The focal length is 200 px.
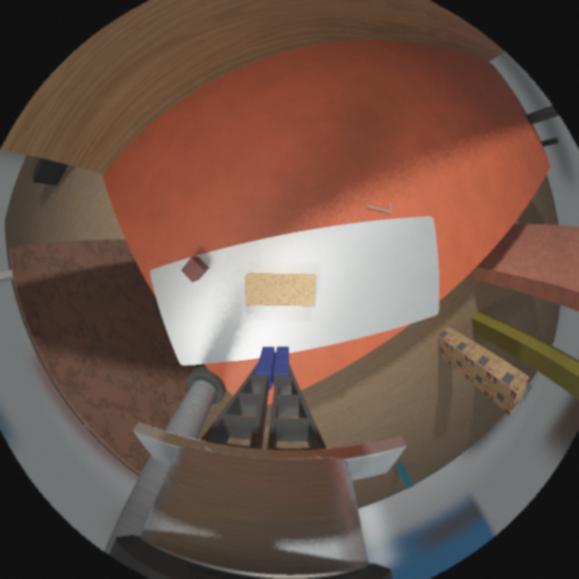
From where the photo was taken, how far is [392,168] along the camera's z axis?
301 mm

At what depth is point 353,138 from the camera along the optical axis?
11.38 inches

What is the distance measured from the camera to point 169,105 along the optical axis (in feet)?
0.861

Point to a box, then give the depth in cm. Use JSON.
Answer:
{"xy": [280, 290], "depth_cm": 31.5}

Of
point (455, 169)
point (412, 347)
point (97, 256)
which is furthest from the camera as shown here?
point (412, 347)

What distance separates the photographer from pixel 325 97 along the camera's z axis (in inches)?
10.51

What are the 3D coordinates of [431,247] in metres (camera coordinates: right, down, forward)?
(0.293, -0.086, 0.333)

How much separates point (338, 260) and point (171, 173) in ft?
1.198

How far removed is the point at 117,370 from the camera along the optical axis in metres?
0.372

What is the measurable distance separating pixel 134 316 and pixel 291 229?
24.06 inches

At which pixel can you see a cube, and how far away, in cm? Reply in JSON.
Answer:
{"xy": [194, 269], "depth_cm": 30.6}

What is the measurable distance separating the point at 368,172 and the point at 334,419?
156.8cm

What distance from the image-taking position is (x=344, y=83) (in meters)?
0.255

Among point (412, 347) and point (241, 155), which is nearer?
point (241, 155)

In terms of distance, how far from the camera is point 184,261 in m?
0.333

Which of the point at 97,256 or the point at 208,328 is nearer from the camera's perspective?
the point at 208,328

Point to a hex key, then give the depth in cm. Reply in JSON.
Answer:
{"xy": [381, 209], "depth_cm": 31.6}

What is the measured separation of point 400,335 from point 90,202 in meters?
2.514

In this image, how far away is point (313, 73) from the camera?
25.0 cm

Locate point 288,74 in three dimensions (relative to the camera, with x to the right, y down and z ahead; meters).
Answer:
(-0.001, -0.462, 0.251)
